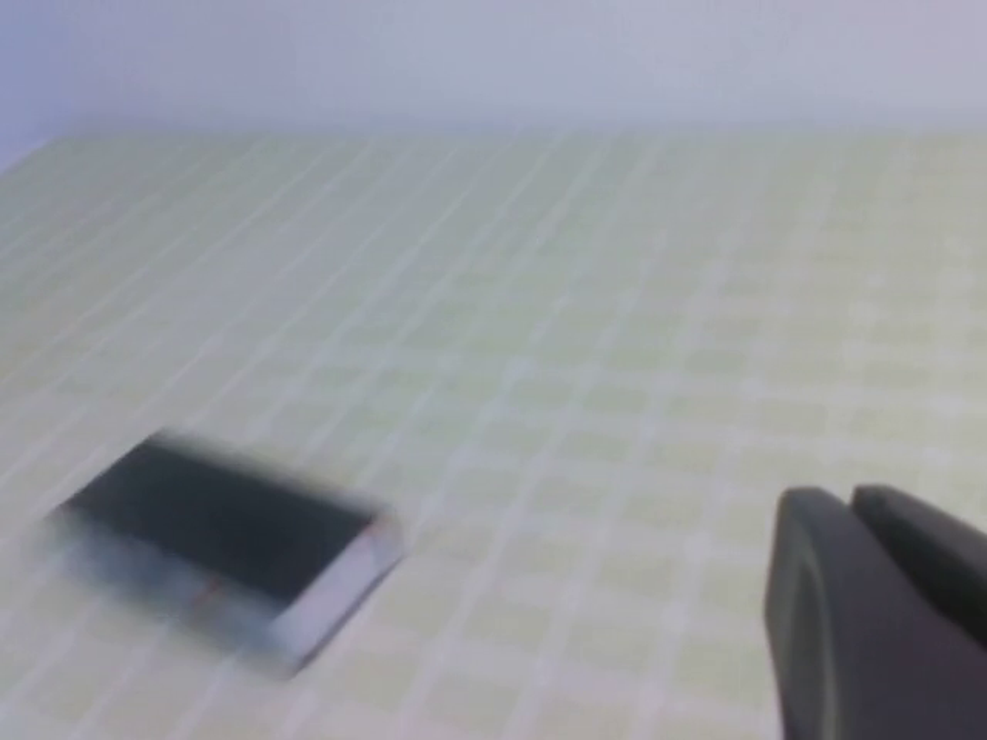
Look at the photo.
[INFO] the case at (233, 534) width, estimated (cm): 8.3
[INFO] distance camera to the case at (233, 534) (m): 0.458
